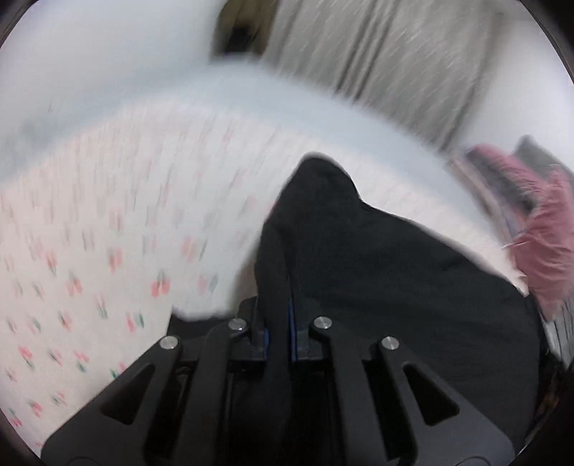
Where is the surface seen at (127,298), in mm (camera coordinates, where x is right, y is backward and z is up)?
(-102, -118, -45)

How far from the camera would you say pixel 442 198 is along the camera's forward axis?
1.608ft

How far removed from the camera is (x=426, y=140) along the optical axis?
1712mm

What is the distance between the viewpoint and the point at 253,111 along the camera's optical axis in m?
0.408

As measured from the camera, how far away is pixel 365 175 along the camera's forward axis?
362mm

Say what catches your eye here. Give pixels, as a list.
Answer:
- black garment (377,265)

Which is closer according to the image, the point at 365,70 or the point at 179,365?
the point at 179,365

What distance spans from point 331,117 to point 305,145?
316 mm

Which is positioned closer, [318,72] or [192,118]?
[192,118]

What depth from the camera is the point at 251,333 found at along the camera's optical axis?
0.082m

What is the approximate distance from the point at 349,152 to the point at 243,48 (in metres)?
1.790

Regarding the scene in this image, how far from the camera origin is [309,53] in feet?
4.833

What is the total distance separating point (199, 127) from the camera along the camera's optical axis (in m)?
0.295

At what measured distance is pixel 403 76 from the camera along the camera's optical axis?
1.399 meters

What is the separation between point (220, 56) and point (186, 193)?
200.3 centimetres

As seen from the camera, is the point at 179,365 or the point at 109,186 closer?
the point at 179,365

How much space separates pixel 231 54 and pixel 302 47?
63.4cm

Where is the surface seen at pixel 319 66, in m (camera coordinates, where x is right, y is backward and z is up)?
(0.363, -1.548, 1.470)
